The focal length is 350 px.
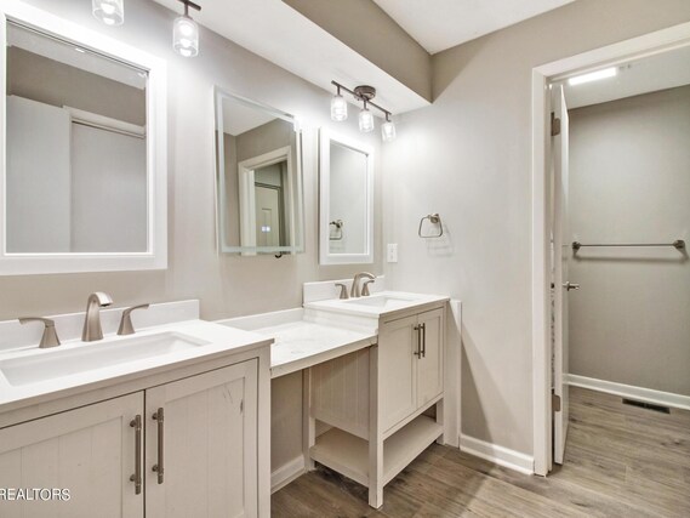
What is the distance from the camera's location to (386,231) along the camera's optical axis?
8.29ft

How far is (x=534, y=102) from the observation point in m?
1.84

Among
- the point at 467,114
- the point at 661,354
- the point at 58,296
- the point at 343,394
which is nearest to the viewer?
the point at 58,296

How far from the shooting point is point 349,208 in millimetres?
2252

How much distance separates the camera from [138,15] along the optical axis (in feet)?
4.38

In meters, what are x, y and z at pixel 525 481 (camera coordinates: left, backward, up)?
(-0.94, -1.80, -1.15)

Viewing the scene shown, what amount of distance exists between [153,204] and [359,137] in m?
1.42

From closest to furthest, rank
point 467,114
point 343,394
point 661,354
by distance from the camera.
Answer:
point 343,394 → point 467,114 → point 661,354

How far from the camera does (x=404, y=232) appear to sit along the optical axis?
7.98ft

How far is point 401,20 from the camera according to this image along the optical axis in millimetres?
1911

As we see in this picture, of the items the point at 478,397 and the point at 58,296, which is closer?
the point at 58,296

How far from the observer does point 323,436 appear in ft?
6.55

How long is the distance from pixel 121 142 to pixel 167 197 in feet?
0.78

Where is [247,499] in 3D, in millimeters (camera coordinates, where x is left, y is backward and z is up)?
(316, -1140, -782)

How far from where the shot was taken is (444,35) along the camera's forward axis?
6.71 feet

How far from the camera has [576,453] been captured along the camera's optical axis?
205 cm

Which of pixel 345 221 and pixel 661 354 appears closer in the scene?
pixel 345 221

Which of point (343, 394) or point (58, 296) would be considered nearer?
point (58, 296)

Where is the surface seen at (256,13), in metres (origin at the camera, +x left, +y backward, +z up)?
(0.36, -1.42, 0.99)

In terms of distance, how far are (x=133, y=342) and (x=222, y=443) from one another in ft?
1.51

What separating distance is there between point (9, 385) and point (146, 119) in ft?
3.21

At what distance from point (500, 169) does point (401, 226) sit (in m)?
0.73

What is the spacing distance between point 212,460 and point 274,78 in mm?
1708
